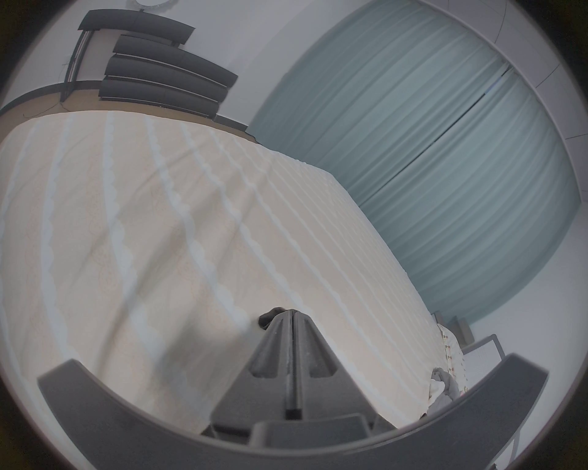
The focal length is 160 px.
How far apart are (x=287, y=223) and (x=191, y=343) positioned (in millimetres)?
239

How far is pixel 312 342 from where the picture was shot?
0.066 m

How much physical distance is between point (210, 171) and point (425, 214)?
1444 millimetres

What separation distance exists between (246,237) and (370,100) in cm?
160.3

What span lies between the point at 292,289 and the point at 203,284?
0.368 ft

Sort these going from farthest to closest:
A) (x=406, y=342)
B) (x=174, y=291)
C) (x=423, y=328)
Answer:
(x=423, y=328)
(x=406, y=342)
(x=174, y=291)

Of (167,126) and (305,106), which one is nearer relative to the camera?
(167,126)

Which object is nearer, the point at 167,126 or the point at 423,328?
the point at 167,126

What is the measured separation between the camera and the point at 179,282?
11.9 cm

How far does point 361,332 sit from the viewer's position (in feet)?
0.807

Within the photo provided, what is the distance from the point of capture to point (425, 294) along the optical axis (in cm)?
113.9

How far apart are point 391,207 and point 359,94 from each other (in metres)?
1.059

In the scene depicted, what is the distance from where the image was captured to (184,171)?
0.194 metres

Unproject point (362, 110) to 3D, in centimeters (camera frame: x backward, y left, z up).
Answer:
(-109.4, -59.7, 108.4)

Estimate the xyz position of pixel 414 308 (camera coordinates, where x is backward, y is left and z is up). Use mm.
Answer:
(-606, -585, -358)

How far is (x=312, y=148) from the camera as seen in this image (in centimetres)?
141.3

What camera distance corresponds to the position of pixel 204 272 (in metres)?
0.141

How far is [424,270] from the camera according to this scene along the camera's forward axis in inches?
44.14

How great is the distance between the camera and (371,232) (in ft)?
2.650

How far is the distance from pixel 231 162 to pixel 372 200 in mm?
1246

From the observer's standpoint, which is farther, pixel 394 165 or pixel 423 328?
pixel 394 165

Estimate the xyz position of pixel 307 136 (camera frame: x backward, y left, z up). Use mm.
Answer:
(-1408, -132, 969)

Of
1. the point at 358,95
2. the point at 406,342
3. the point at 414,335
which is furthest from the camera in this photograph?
the point at 358,95
